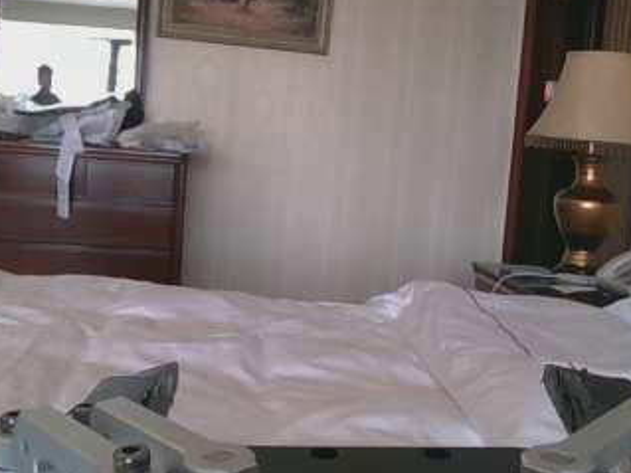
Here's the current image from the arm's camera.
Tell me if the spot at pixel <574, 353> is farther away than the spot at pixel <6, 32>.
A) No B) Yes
A
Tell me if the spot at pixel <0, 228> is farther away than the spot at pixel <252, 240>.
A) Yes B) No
B
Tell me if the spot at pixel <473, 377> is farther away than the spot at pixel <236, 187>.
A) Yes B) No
B
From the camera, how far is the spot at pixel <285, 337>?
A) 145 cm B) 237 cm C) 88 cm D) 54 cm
A
